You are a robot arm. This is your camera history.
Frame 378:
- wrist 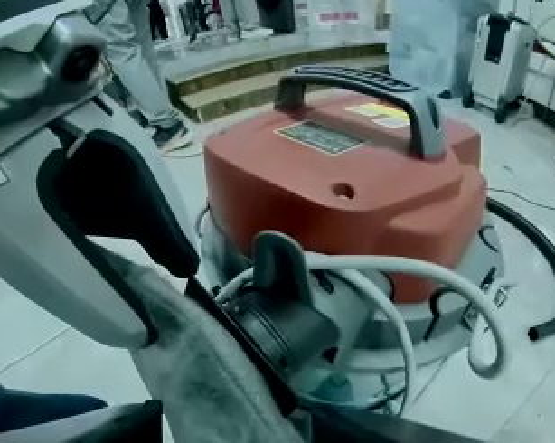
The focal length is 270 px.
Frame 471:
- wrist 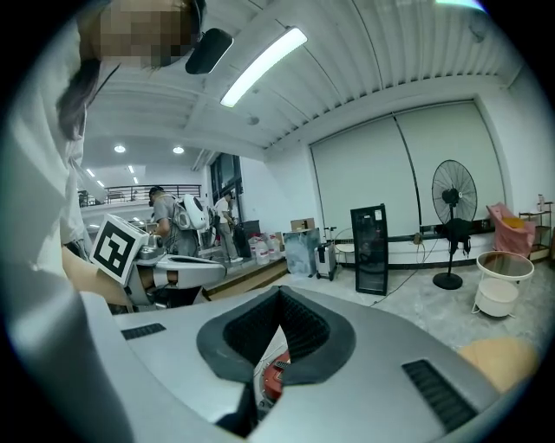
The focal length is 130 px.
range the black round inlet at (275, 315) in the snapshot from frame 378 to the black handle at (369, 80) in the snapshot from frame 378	162 mm.
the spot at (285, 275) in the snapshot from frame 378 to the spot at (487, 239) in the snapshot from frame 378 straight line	213 mm.
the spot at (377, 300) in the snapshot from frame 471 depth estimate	1146 mm.
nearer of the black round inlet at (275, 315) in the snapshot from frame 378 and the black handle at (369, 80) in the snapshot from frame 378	The black round inlet.
